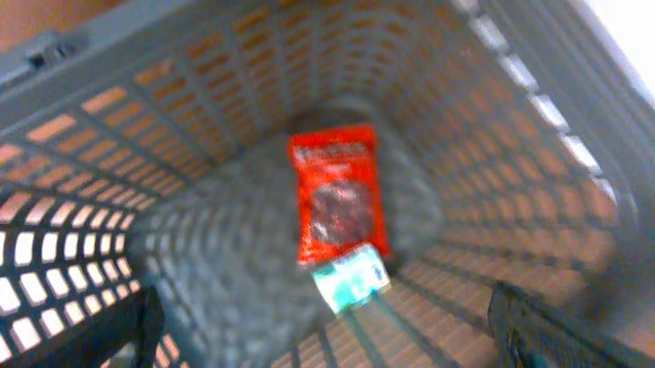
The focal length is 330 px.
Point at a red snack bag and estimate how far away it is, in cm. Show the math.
Location: (333, 153)
Endpoints: (329, 130), (343, 254)
Size in the image = sqrt((343 - 329)^2 + (254 - 130)^2) = 125 px
Physical size: about 15.3 cm
Depth = focal length * physical size / size in the image = 330 * 15.3 / 125 = 40.4 cm
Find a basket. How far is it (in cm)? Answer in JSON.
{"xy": [158, 100], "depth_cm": 24.5}
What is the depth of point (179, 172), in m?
0.371
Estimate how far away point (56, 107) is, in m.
0.199
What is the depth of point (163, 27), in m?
0.193
